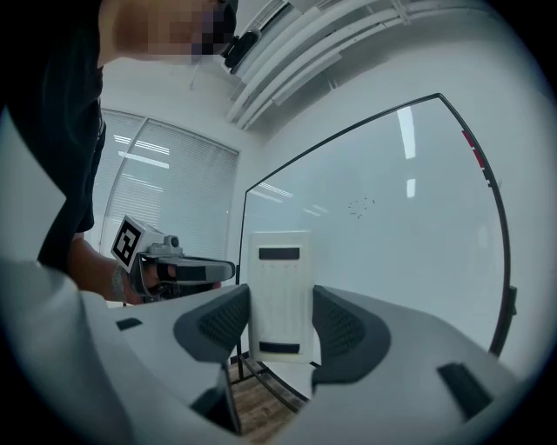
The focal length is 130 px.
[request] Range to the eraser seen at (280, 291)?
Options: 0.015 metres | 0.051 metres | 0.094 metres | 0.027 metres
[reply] 0.094 metres
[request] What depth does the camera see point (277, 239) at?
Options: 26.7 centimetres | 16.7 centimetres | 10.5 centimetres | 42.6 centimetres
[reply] 10.5 centimetres
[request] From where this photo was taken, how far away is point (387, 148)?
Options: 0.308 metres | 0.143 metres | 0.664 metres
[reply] 0.308 metres
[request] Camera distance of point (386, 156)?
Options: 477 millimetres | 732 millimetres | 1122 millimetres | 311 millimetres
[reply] 311 millimetres
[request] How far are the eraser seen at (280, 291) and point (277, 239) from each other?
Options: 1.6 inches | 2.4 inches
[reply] 1.6 inches
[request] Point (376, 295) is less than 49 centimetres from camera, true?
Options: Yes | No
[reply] Yes
